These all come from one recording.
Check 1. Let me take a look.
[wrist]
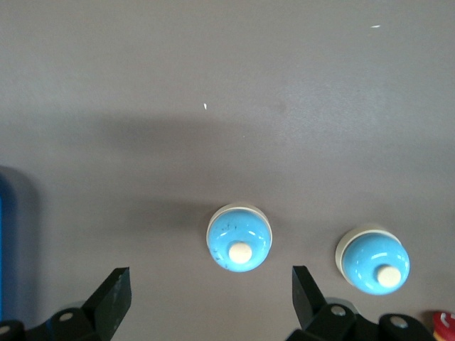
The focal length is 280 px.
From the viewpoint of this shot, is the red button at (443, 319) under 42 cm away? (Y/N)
Y
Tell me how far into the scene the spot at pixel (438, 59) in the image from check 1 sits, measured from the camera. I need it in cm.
about 24.4 cm
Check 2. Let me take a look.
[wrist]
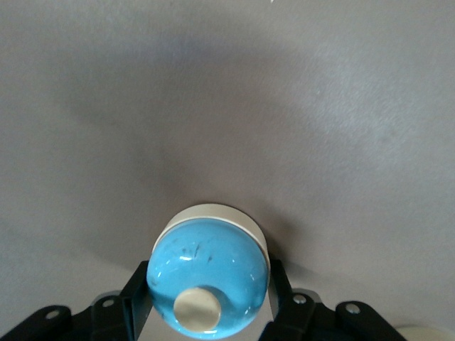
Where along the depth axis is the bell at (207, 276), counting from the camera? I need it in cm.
about 11.1 cm
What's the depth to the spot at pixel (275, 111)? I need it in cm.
about 13.0 cm
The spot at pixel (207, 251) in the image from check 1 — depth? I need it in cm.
about 28.3 cm
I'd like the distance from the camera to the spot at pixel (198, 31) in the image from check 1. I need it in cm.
about 24.6 cm
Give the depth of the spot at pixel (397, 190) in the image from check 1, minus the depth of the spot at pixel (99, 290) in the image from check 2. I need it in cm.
9.7 cm
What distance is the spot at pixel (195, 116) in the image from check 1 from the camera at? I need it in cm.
about 25.9 cm
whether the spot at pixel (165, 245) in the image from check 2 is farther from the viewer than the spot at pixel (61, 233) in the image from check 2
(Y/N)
N
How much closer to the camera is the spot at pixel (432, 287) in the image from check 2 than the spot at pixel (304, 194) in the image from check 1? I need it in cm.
12.3 cm
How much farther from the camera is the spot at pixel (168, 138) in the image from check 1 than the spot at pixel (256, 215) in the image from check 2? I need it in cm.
11.8 cm
